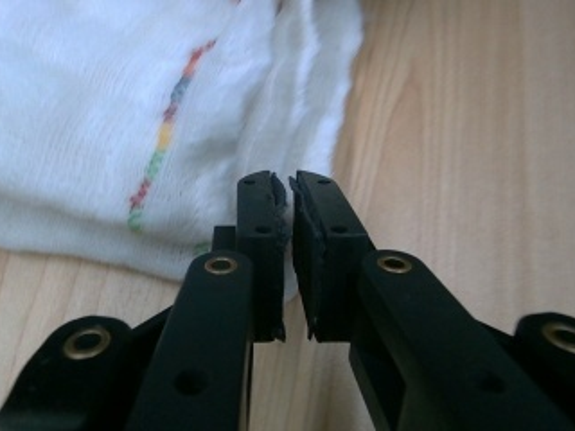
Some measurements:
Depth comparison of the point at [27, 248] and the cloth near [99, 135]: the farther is the point at [27, 248].
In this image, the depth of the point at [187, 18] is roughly 4.9 in.
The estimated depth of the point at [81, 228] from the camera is 4.1 in.
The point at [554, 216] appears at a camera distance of 5.0 in.
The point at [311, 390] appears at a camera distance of 4.2 in.
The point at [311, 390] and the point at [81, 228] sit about 3.1 in from each other.
